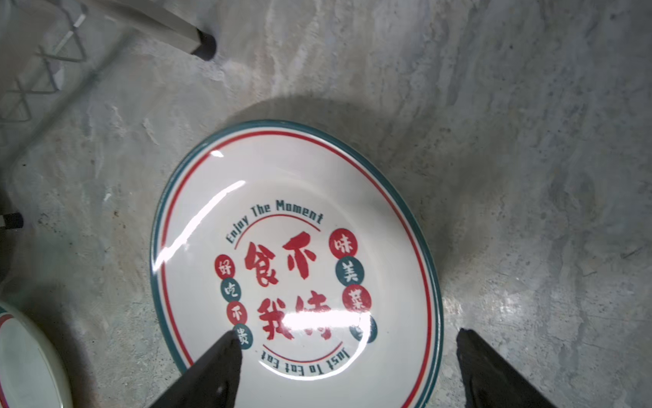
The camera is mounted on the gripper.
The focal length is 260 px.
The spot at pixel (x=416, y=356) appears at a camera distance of 0.134 m.
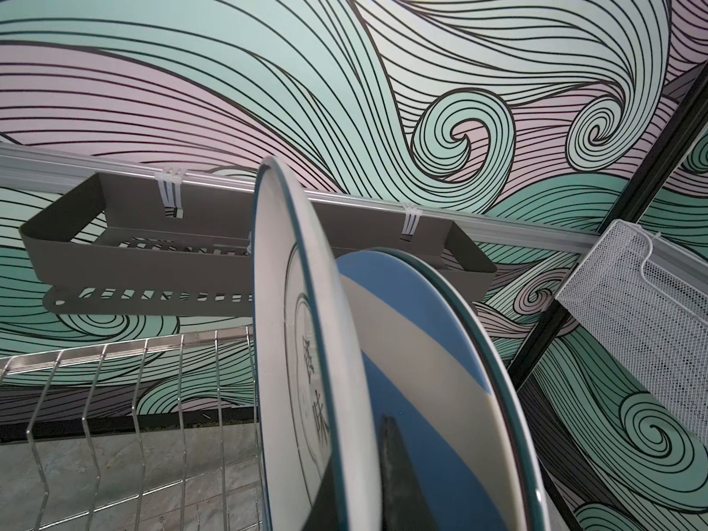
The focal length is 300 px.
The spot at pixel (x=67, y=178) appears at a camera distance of 0.306 m.
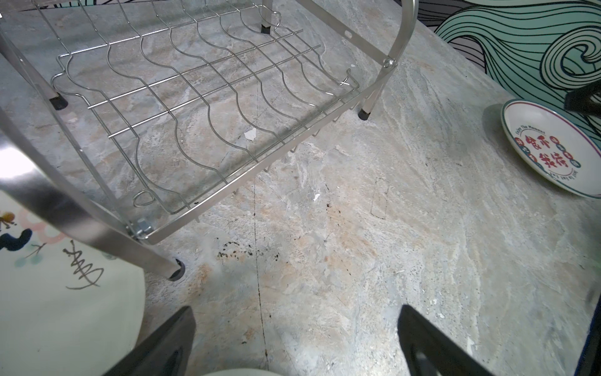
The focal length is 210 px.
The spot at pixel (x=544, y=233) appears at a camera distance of 0.290 m.
